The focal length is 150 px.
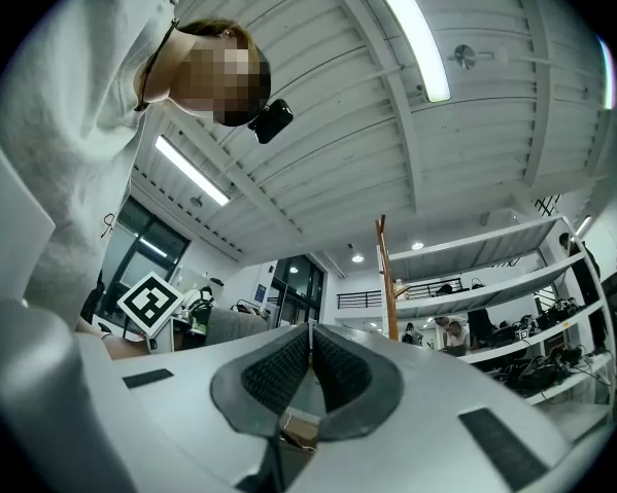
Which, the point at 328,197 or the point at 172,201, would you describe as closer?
the point at 328,197

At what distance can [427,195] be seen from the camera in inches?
67.58

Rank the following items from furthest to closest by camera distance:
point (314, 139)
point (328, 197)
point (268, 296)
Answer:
point (268, 296) → point (328, 197) → point (314, 139)

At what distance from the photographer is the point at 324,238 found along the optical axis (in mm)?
2445

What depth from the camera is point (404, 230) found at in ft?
6.572

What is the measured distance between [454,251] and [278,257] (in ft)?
9.181

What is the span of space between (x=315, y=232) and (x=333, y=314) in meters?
5.118

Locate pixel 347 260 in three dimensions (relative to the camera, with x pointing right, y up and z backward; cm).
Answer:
(164.2, -60.7, -639.9)

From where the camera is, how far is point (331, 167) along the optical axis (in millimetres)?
1722

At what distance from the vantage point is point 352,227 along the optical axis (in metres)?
2.246

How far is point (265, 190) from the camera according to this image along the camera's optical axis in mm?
2137

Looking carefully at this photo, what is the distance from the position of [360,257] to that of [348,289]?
2030 mm

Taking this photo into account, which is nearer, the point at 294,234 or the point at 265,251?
the point at 294,234

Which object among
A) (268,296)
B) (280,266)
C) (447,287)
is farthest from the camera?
(280,266)

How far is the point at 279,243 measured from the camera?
9.929ft

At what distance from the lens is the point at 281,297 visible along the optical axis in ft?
15.973

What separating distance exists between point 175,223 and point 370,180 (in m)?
3.715

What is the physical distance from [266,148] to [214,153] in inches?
25.86

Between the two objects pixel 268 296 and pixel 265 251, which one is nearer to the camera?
pixel 265 251

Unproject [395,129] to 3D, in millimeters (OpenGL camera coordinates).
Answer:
(874, 1191, -1232)

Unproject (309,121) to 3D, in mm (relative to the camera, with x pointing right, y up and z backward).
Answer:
(9, 1271, -1337)

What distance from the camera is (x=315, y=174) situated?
183.3 centimetres

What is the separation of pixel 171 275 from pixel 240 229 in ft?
5.940
